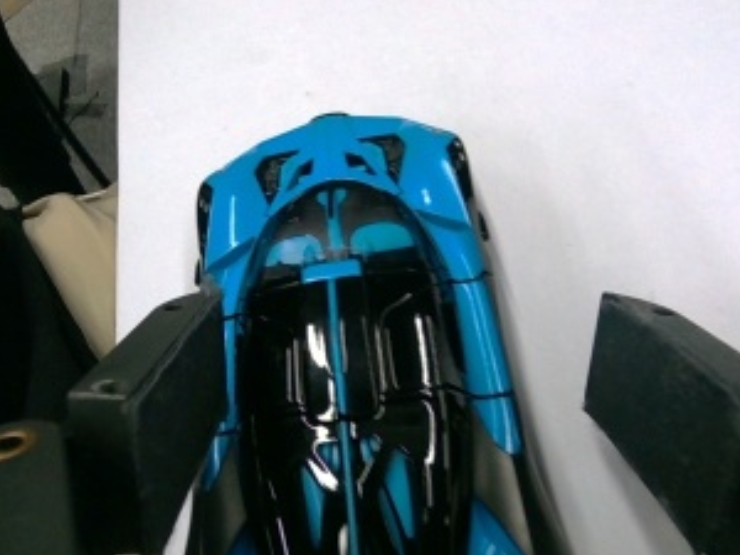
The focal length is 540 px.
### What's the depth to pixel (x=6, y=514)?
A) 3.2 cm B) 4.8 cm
B

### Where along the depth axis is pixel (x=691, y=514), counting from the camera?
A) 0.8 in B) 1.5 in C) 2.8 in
C

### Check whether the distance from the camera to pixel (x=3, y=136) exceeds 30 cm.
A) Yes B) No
A

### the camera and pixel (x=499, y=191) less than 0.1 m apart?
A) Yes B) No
B

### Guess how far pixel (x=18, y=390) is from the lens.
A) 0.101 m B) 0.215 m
B

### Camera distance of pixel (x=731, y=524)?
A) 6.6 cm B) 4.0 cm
A

